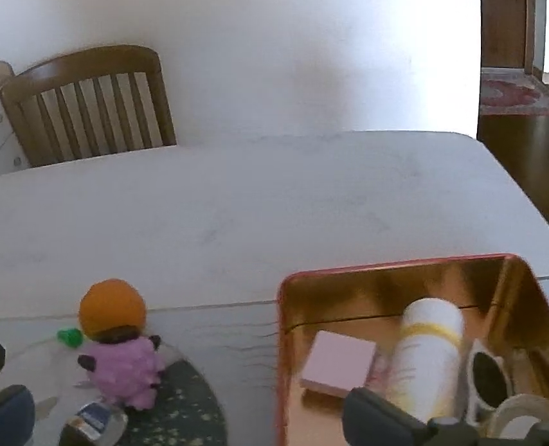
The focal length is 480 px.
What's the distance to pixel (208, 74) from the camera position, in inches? 47.3 inches.
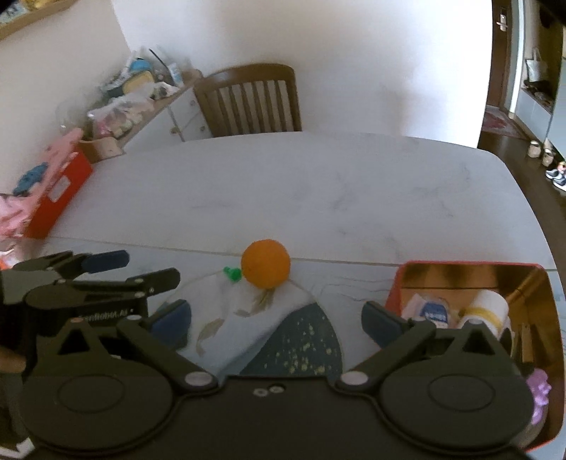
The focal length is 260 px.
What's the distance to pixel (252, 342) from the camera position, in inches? 10.1 inches.
